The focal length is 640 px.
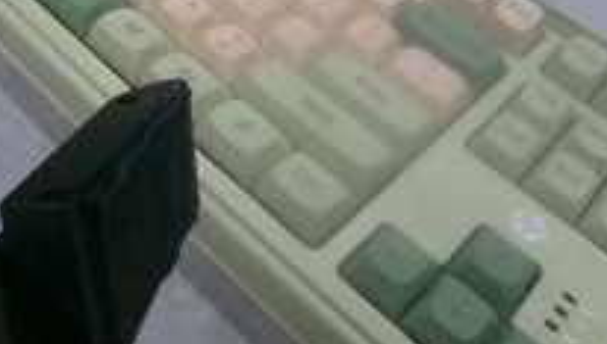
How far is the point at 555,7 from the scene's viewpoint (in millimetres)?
228

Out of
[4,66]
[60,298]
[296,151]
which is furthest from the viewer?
[4,66]

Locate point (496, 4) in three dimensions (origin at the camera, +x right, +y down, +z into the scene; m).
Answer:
(0.068, -0.059, 0.215)

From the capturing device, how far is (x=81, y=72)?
0.185m

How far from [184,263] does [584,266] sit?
0.351 ft

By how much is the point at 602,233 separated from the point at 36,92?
0.172 m

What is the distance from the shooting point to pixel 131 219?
79mm

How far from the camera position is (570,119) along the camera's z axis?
0.192 meters

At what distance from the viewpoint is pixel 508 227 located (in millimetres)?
171

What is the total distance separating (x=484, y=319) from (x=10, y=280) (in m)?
0.107

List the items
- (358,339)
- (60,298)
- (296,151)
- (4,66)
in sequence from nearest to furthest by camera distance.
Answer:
(60,298), (358,339), (296,151), (4,66)

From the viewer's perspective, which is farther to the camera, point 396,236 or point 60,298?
point 396,236

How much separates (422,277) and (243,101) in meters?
0.071

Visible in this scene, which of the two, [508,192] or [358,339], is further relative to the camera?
[508,192]

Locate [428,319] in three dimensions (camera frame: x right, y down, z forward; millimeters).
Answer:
(29, 33, 148)

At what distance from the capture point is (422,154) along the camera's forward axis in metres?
0.181

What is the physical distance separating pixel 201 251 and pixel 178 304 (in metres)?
0.015

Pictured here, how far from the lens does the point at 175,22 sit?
19.2cm

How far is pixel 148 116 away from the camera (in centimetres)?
8.9

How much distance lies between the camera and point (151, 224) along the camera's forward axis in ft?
0.281

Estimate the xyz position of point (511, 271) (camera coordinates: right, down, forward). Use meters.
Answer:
(0.052, 0.025, 0.158)
